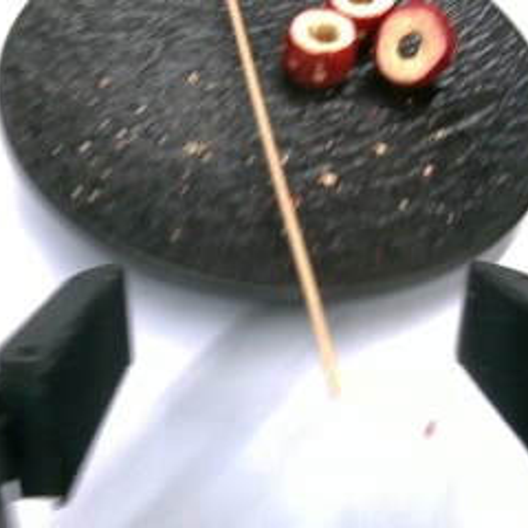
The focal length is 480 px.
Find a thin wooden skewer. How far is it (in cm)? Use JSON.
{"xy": [284, 201], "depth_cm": 16.0}
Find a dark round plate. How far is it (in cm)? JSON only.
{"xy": [416, 168], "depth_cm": 17.4}
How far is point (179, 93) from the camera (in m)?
0.187
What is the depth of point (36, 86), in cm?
17.0
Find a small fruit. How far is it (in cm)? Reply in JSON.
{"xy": [320, 49], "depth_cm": 18.1}
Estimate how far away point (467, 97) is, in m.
0.191
